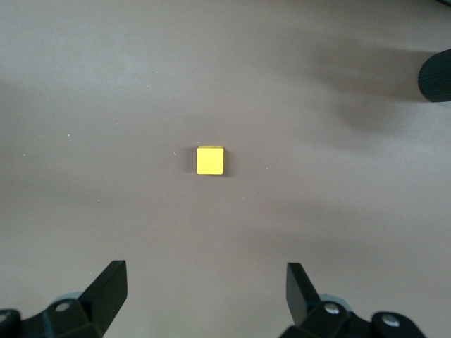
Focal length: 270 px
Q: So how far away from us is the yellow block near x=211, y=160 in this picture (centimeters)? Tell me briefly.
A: The z-distance from the camera to the yellow block near x=211, y=160 is 51.2 centimeters.
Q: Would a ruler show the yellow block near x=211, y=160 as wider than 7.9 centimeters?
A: no
